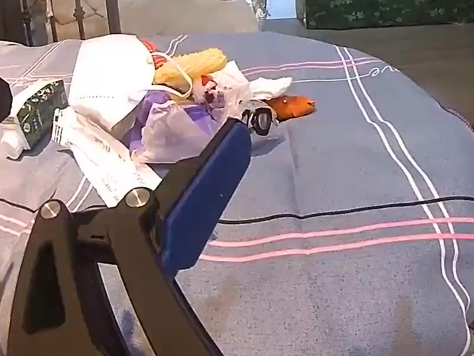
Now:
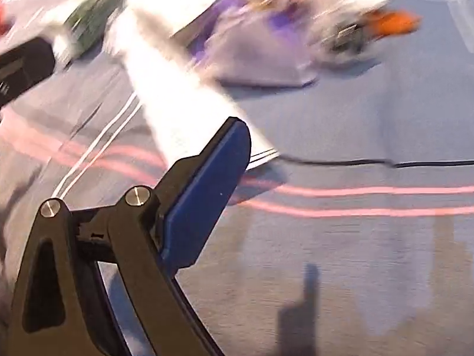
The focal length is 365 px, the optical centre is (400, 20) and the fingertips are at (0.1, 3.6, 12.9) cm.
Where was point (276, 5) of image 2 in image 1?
[195, 98]
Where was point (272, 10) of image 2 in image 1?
[192, 102]
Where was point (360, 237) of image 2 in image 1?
[280, 271]
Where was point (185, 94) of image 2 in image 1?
[127, 177]
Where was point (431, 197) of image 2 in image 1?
[335, 237]
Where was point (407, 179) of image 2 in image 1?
[313, 226]
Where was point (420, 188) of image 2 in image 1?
[325, 231]
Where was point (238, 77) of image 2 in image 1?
[169, 159]
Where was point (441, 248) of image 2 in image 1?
[348, 274]
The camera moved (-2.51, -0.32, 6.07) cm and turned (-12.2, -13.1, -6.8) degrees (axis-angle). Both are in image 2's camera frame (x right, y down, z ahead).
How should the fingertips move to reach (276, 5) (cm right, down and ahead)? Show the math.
Same point in image 1: (195, 98)
Lens distortion: too large to triangulate
Estimated depth ≈ 35.1 cm
Right of the camera ≈ -12.4 cm
Down from the camera ≈ -1.5 cm
From the fingertips = (right, down, depth) − fingertips = (-12.4, -1.5, 35.1) − (0.1, 3.6, 12.9) = (-12.5, -5.1, 22.2) cm
Between the fingers? no
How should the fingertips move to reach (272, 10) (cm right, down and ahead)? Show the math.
Same point in image 1: (192, 102)
Lens distortion: too large to triangulate
Estimated depth ≈ 34.8 cm
Right of the camera ≈ -12.7 cm
Down from the camera ≈ -1.0 cm
From the fingertips = (right, down, depth) − fingertips = (-12.7, -1.0, 34.8) − (0.1, 3.6, 12.9) = (-12.8, -4.6, 21.9) cm
Between the fingers? no
